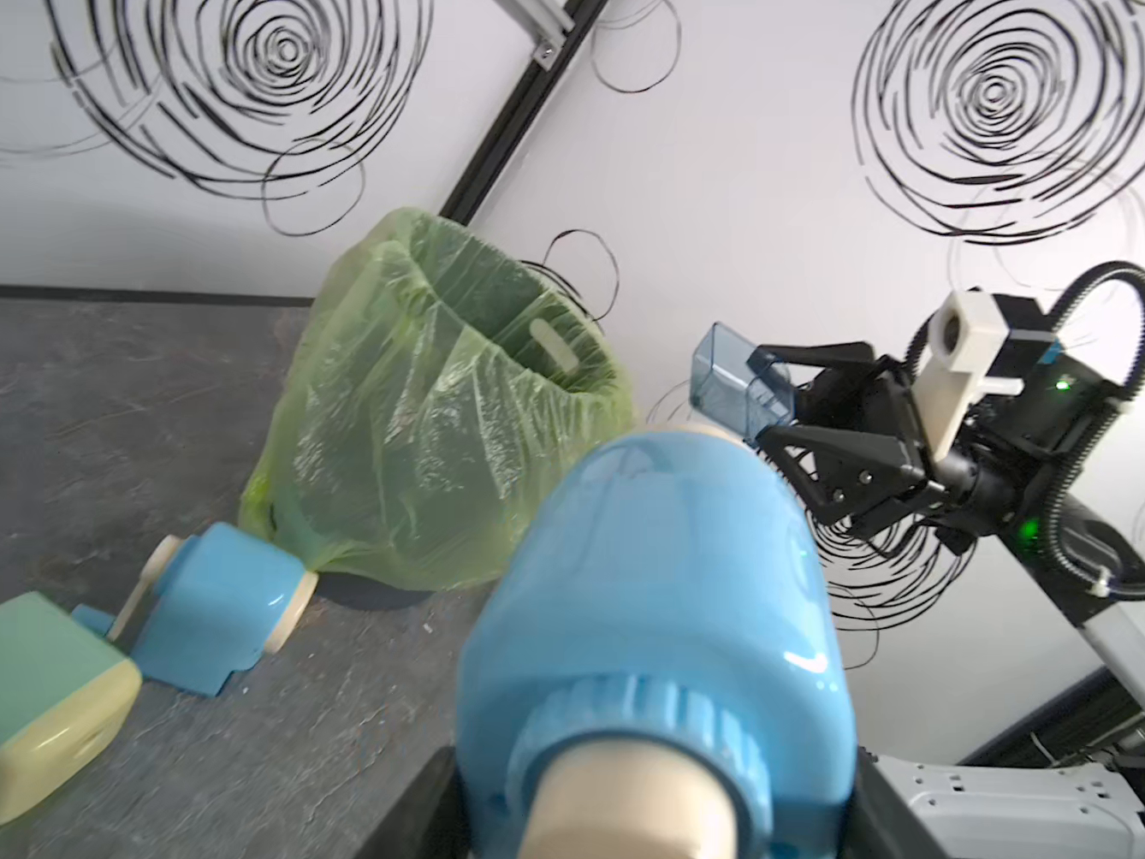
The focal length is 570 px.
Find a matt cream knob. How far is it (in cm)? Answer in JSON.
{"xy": [625, 822], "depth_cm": 6.0}
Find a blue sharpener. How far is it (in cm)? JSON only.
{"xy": [651, 636], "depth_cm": 6.9}
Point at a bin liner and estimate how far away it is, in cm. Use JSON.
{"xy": [430, 423], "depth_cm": 32.6}
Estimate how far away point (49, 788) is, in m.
0.245
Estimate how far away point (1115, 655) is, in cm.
39.0
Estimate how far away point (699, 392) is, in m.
0.339
